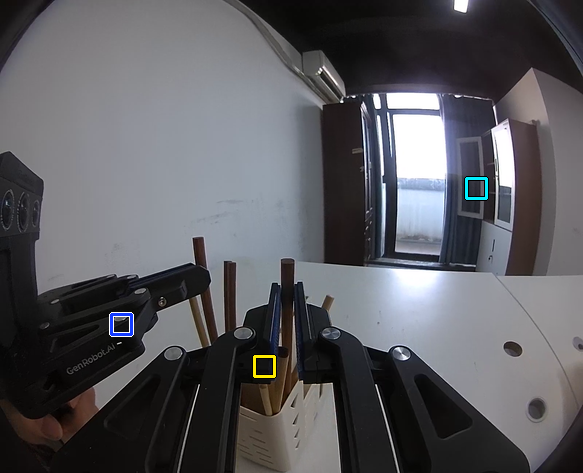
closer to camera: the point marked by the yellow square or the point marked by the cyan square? The point marked by the yellow square.
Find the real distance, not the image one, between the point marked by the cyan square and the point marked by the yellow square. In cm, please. Approx. 292.5 centimeters.
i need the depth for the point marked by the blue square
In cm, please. Approx. 5.7 centimeters.
